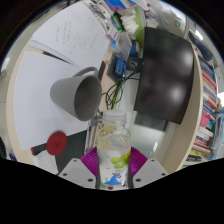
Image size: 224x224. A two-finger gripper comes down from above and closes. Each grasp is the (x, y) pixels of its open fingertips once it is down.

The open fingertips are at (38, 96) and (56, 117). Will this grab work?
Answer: No

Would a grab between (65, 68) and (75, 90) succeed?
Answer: Yes

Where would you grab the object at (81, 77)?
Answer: [[56, 107], [85, 70]]

